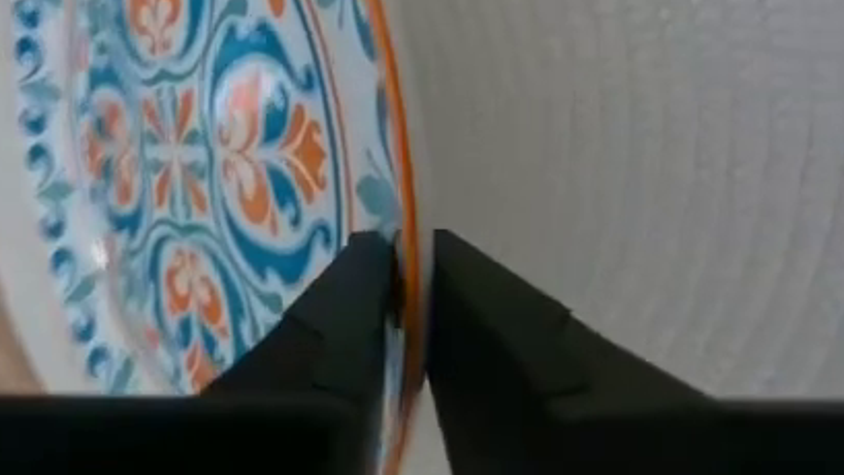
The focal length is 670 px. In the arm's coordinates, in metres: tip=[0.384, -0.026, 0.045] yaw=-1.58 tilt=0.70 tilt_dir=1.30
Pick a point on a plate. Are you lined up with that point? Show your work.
Plate: pixel (133, 191)
Going straight down, the gripper lands at: (509, 202)
Gap right in the image ≈ -0.119 m
Gap up in the image ≈ -0.015 m
Image right, in the arm's axes = (cos(yaw), sin(yaw)) = (cos(-1.58), sin(-1.58)) = (-0.009, -1.000)
Image up, in the arm's axes = (-sin(yaw), cos(yaw)) = (1.000, -0.009)
Move = gap right · image right + gap up · image up = -0.119 · (-0.009, -1.000) + (-0.015) · (1.000, -0.009) = (-0.014, 0.119) m
Goal = tip + move = (0.384, -0.026) + (-0.014, 0.119) = (0.370, 0.093) m
Distance to move = √((-0.014)² + 0.119²) = 0.120 m
Lined up (within 0.02 m)? 0.120 ≥ 0.02, so no
